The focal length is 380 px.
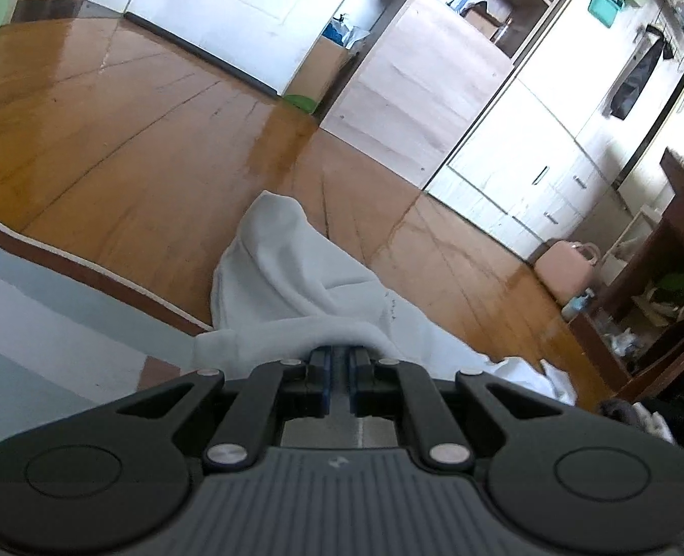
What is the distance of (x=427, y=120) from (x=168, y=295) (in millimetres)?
1090

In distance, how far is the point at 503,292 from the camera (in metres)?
1.018

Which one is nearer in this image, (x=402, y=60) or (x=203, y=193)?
(x=203, y=193)

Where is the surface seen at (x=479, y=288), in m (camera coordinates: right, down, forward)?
(0.337, 0.026, 0.909)

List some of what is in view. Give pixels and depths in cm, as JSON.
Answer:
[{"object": "striped rug", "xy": [53, 328], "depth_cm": 24.1}]

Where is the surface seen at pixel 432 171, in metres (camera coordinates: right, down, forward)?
(0.317, -0.372, 1.297)

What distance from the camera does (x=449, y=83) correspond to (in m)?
1.109

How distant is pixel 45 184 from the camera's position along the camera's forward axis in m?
0.340

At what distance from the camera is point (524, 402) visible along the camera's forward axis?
7.9 centimetres

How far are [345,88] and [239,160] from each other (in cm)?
59.8

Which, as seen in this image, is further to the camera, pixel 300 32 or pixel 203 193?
pixel 300 32

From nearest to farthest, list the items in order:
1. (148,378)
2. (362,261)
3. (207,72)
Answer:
(148,378)
(362,261)
(207,72)

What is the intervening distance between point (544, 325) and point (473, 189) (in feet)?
1.919

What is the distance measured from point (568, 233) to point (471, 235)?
2.178 ft

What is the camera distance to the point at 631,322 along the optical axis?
3.879ft

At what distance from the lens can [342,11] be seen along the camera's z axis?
1097mm

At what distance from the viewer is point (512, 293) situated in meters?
1.069

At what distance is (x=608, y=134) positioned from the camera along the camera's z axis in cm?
127.0
